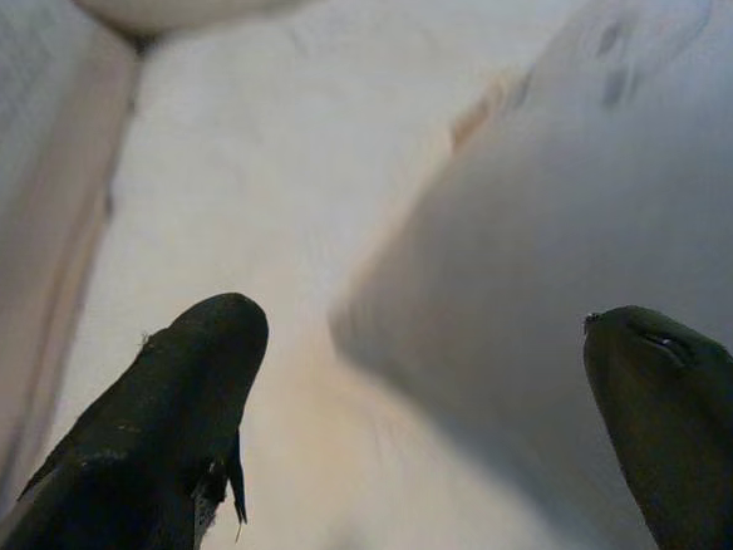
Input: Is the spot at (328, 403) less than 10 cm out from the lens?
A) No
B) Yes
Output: A
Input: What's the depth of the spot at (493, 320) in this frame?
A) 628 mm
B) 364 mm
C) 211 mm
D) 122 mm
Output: C
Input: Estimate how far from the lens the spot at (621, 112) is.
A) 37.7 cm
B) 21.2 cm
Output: B
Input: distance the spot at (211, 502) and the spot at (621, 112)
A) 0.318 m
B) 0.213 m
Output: B
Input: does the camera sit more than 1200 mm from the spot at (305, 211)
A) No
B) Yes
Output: A
